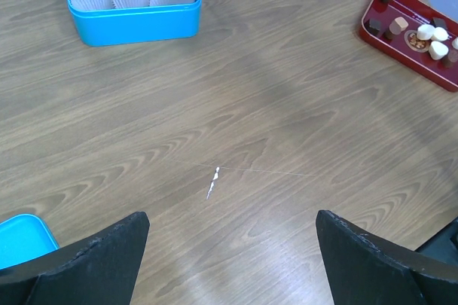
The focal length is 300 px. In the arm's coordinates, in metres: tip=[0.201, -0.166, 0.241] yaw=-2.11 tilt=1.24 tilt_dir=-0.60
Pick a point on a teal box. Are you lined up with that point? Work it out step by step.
Teal box: at (114, 26)
Going straight down, the gripper lands at: (200, 263)
Error right in the image ≈ -0.139 m
Error up in the image ≈ 0.324 m
Image right, in the arm's axes = (cos(yaw), sin(yaw)) = (cos(-2.11), sin(-2.11)) = (-0.513, -0.858)
Image up, in the arm's axes = (-sin(yaw), cos(yaw)) = (0.858, -0.513)
Move = error right * image right + error up * image up = -0.139 * (-0.513, -0.858) + 0.324 * (0.858, -0.513) = (0.349, -0.047) m
New position = tip + move = (0.201, -0.166) + (0.349, -0.047) = (0.550, -0.213) m
Distance to move = sqrt(0.349^2 + (-0.047)^2) = 0.352 m
Lined up (within 0.02 m)? 0.352 >= 0.02, so no
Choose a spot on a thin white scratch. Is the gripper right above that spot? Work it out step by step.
Thin white scratch: at (215, 176)
Going straight down, the gripper lands at: (200, 263)
Error right in the image ≈ 0.017 m
Error up in the image ≈ 0.117 m
Image right, in the arm's axes = (cos(yaw), sin(yaw)) = (cos(-2.11), sin(-2.11)) = (-0.513, -0.858)
Image up, in the arm's axes = (-sin(yaw), cos(yaw)) = (0.858, -0.513)
Move = error right * image right + error up * image up = 0.017 * (-0.513, -0.858) + 0.117 * (0.858, -0.513) = (0.092, -0.075) m
New position = tip + move = (0.201, -0.166) + (0.092, -0.075) = (0.293, -0.241) m
Distance to move = sqrt(0.092^2 + (-0.075)^2) = 0.119 m
Lined up (within 0.02 m)? 0.119 >= 0.02, so no
